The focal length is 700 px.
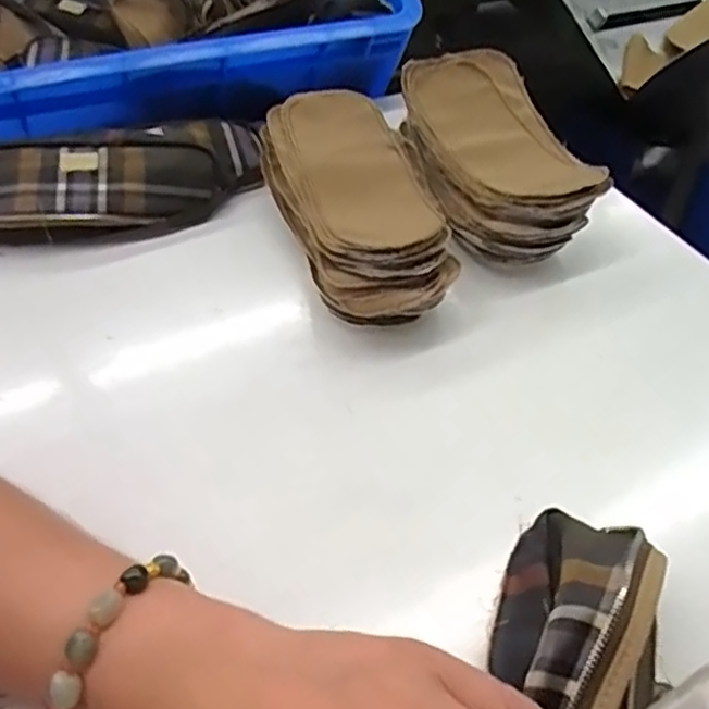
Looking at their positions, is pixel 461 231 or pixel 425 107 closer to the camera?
pixel 461 231

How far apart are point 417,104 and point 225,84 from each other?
0.537 ft

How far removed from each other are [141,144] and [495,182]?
0.831 feet

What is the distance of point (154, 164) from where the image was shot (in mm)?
492

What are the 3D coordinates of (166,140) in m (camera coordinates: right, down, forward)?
(-0.133, -0.152, 0.499)

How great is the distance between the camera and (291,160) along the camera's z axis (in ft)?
1.628

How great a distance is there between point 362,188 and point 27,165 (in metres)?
0.231

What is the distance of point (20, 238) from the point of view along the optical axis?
0.483m

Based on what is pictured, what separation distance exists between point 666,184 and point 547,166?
2.575 ft

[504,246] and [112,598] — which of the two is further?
[504,246]

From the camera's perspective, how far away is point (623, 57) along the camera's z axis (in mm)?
911

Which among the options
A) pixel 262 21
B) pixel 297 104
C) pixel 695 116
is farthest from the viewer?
pixel 695 116

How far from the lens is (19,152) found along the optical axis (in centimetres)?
48.1

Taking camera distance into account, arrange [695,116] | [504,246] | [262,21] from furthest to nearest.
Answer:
[695,116], [262,21], [504,246]

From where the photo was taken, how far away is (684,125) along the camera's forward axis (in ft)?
3.712

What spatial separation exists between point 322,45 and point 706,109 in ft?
2.605

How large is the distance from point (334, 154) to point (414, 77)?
0.378 ft

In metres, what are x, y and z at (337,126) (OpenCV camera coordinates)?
(-0.012, -0.166, 0.513)

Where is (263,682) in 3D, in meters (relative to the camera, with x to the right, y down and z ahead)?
(-0.029, 0.106, 0.227)

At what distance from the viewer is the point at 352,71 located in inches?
25.18

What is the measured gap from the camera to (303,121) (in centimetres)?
51.9

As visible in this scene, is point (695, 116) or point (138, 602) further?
point (695, 116)

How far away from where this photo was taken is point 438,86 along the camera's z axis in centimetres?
55.6
